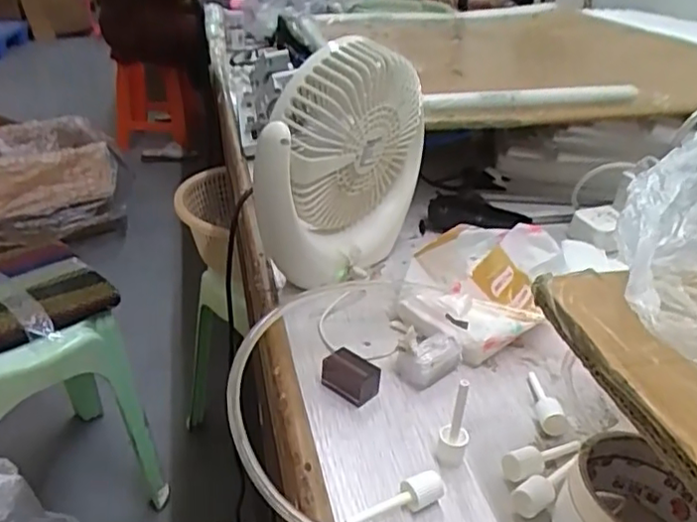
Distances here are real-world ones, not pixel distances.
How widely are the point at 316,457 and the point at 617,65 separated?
103.5 centimetres

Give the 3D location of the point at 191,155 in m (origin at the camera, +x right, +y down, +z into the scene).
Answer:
(-0.692, -0.465, 2.756)

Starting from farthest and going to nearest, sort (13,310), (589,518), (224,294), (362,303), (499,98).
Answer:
(224,294) > (13,310) > (499,98) > (362,303) > (589,518)

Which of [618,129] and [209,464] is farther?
[209,464]

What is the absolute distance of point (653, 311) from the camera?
278 millimetres

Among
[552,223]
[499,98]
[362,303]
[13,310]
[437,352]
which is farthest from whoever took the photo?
[13,310]

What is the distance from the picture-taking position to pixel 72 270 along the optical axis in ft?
3.485

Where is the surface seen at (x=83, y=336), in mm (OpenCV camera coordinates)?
(-416, 119, 986)

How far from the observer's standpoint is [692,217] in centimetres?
39.4

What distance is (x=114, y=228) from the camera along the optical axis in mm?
2122

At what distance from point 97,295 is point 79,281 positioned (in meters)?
0.044

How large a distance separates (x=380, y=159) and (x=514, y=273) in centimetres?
16.0

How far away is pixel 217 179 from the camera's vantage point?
3.915 ft

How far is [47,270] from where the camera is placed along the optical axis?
3.459ft

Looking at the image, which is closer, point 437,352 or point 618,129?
point 437,352

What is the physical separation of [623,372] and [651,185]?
140mm

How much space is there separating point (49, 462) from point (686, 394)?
1.476 m

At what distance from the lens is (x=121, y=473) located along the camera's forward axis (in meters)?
1.398

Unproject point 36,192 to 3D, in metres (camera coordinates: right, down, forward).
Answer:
(-0.997, -0.220, 2.002)

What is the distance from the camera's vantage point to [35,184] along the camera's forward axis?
2.015 metres

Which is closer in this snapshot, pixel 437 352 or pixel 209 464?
pixel 437 352

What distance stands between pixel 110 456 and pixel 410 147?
1.138 m

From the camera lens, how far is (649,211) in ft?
1.143
